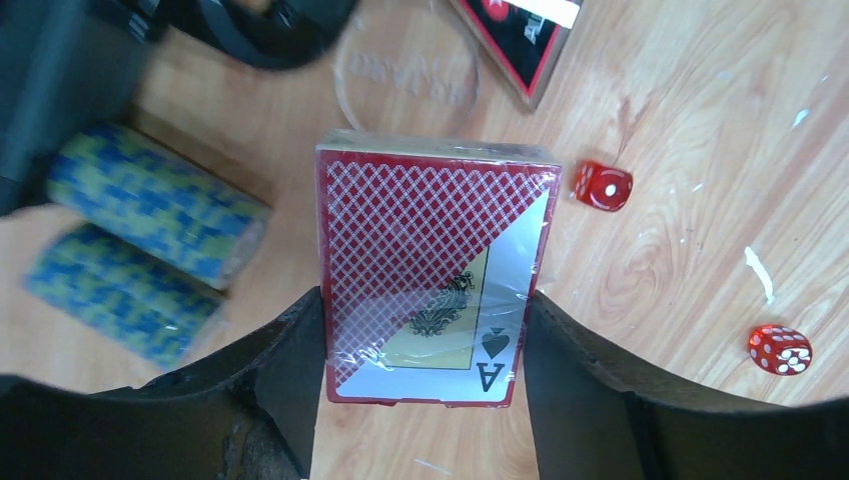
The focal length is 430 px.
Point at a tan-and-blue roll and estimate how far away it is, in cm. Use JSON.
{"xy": [142, 194], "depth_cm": 15.8}
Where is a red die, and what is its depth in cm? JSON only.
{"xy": [782, 352], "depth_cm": 19.5}
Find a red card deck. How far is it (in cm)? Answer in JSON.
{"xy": [438, 205], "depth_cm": 11.6}
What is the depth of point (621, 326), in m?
0.212
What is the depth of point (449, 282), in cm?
12.7
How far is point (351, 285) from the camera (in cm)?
12.7
